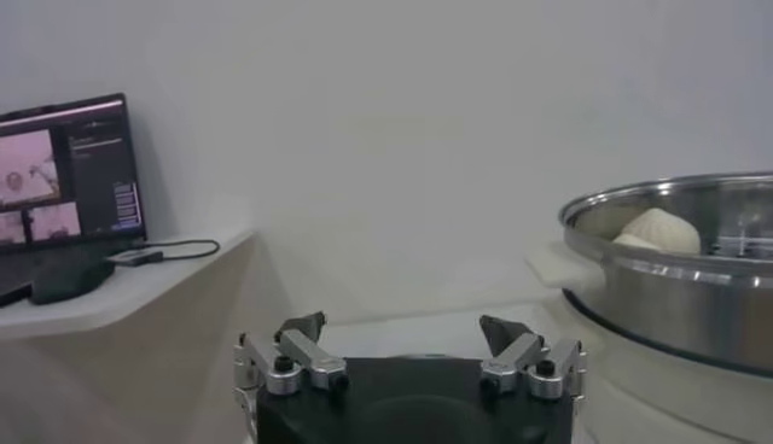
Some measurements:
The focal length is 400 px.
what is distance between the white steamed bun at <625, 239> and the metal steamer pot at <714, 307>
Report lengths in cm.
18.8 centimetres
